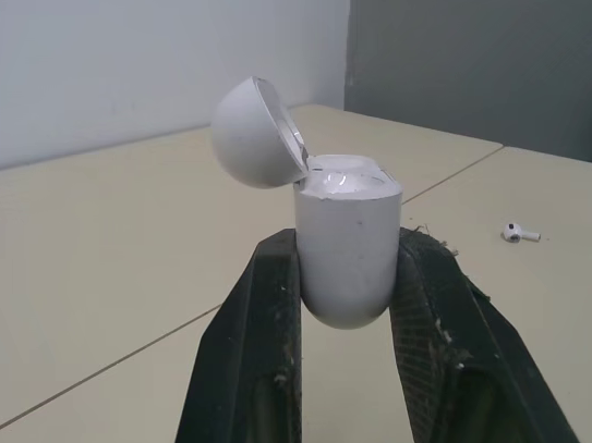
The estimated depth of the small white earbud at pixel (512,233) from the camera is 0.347 m.
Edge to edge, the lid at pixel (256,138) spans 0.015 m.
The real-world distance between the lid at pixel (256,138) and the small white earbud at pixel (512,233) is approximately 0.326 m.
